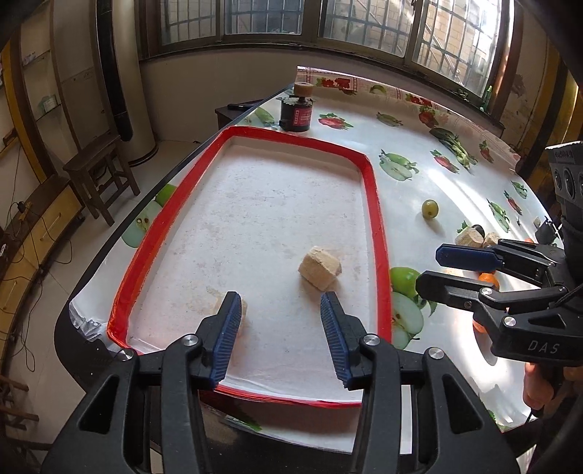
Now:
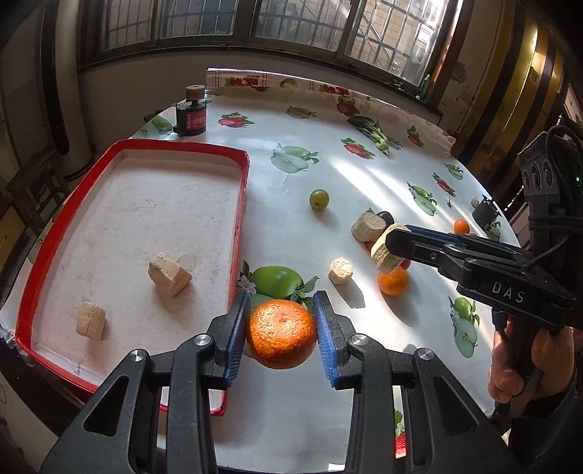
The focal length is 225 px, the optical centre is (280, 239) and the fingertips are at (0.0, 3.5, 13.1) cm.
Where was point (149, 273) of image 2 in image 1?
[302, 266]
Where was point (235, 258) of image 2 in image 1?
[384, 257]
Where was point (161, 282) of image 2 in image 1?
[318, 276]
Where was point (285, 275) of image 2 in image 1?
[413, 276]
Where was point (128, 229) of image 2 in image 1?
[260, 219]
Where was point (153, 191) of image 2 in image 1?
[279, 182]
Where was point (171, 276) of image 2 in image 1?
[333, 270]
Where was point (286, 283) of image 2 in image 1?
[414, 283]
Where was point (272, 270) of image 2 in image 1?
[402, 271]
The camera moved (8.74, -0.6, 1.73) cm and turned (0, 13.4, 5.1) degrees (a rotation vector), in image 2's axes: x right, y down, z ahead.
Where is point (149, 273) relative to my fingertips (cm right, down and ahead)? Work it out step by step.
In image 1: (302, 266)
Lens distortion: too large to triangulate
Depth: about 16.4 cm
Right of the camera: about -10.9 cm
Down from the camera: about 2.9 cm
Offset = (right, down, depth) - fingertips = (-10.9, 2.9, 16.4) - (0.0, 3.5, 13.1) = (-10.9, -0.6, 3.3) cm
Would closing now pinch that exact spot? no
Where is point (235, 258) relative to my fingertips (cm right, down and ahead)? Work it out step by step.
In image 1: (384, 257)
Lens distortion: too large to triangulate
Depth: about 18.3 cm
Right of the camera = (x - centre x) * depth / focal length = (235 - 280) * 18.3 / 225 = -3.7 cm
Down from the camera = (y - centre y) * depth / focal length = (258 - 239) * 18.3 / 225 = 1.5 cm
Offset = (right, down, depth) - fingertips = (-3.7, 1.5, 18.3) - (0.0, 3.5, 13.1) = (-3.7, -2.0, 5.2) cm
Would closing now pinch that exact spot? no
